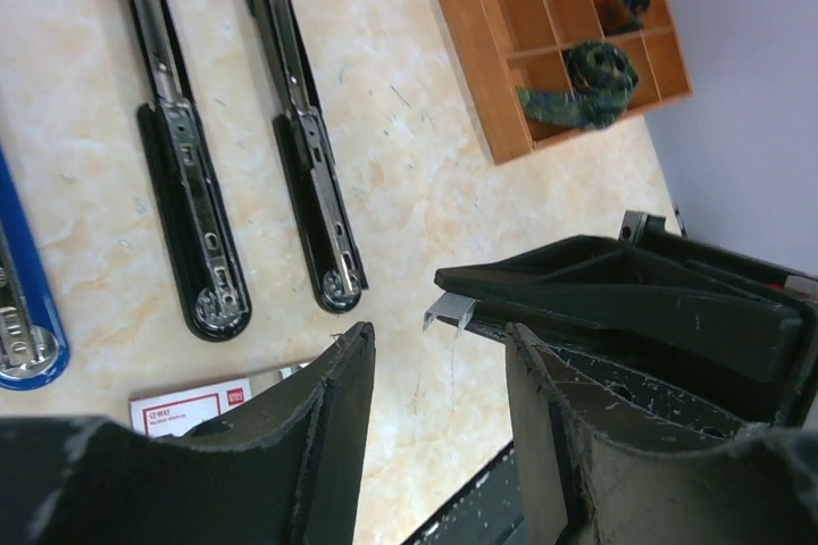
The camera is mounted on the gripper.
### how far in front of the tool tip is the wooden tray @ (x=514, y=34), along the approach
428 mm.

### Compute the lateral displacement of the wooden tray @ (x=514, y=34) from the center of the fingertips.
Right: 75 mm.

